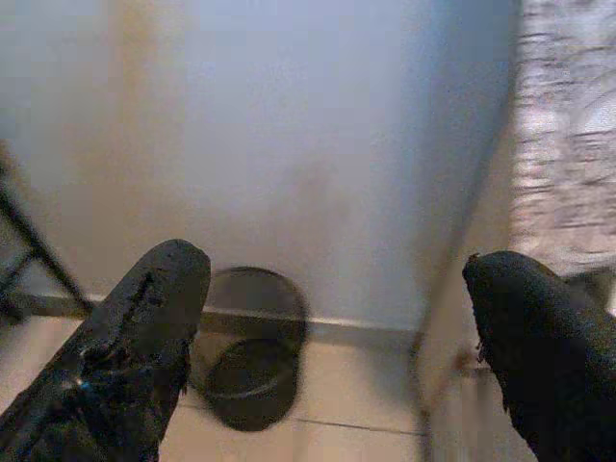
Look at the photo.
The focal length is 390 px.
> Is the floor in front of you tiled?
Yes, with light-coloured tiles.
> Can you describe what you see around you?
My two dark gripper fingers reach in from the lower left and lower right, facing a pale, stained wall. A dark round container sits on the light tiled floor near the wall. On the right there is a pale piece of furniture or panel with a patterned whitish surface above it, and the whole view is rather blurry.
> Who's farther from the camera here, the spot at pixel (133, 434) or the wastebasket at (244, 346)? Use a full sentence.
Ranking the spot at pixel (133, 434) and the wastebasket at (244, 346) by depth, the farther comes out as the wastebasket at (244, 346).
